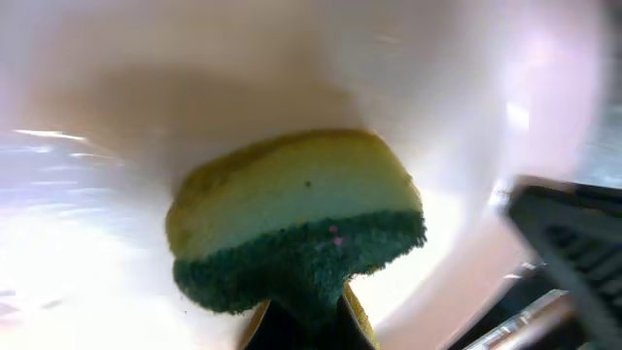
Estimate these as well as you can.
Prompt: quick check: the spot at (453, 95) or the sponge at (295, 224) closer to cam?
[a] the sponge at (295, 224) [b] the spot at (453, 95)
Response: a

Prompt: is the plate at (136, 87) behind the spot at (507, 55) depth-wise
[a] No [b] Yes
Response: a

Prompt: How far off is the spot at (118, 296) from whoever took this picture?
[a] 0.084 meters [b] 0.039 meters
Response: a

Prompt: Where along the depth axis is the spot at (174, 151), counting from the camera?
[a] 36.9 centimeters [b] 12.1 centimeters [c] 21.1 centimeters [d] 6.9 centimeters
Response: d

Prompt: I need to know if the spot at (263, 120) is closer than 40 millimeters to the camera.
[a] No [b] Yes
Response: a

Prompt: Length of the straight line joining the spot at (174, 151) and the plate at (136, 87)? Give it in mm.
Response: 15 millimeters

